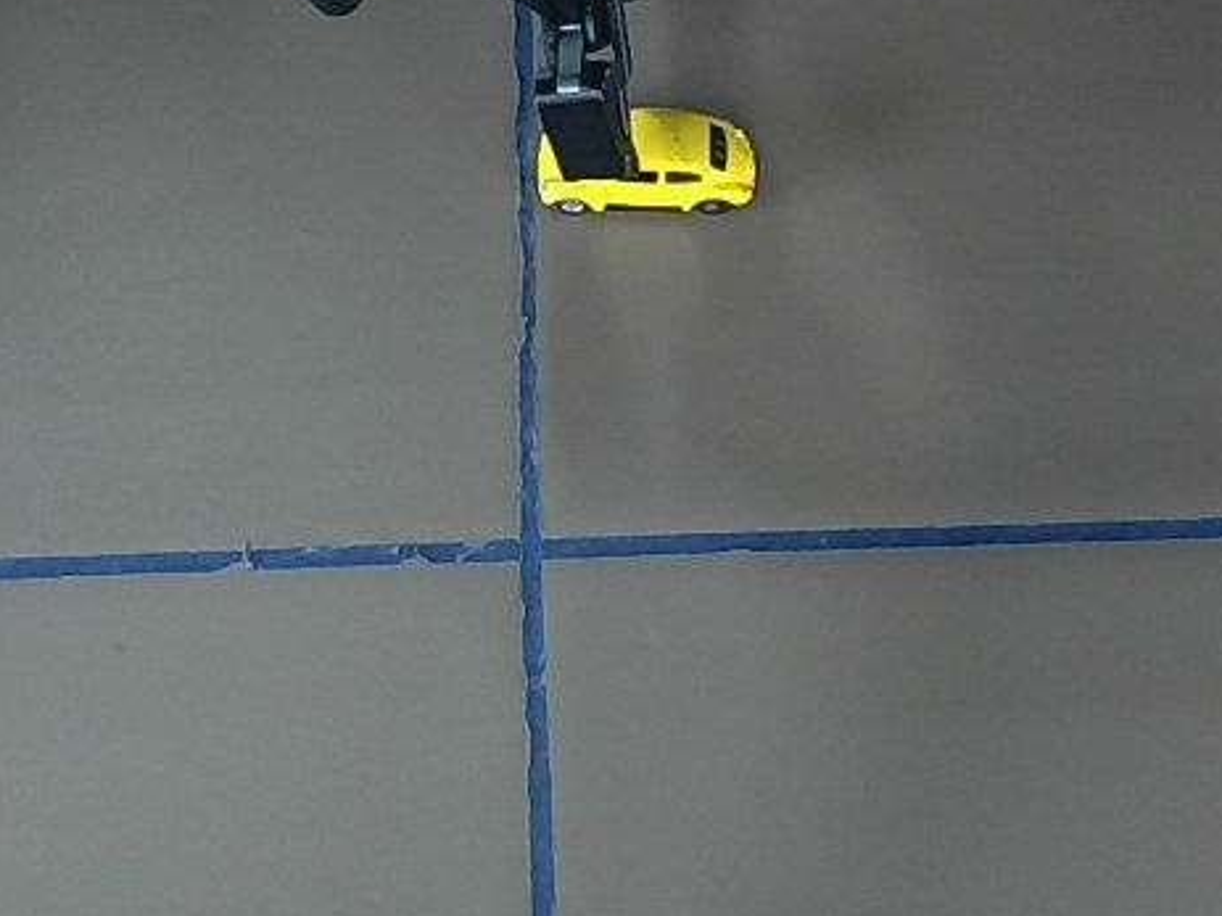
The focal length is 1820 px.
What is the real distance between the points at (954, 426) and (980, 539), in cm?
5.7
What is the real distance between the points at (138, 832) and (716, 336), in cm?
34.4
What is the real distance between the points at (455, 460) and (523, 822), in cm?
16.9
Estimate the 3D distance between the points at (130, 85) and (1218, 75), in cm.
56.4
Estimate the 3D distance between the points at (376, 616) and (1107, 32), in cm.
48.5
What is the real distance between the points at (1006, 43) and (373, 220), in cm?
34.4
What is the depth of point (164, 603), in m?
0.814
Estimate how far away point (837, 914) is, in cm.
77.7
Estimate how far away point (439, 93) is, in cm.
93.1
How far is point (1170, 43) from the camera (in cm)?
96.3
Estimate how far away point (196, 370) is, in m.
0.857
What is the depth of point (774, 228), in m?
0.910
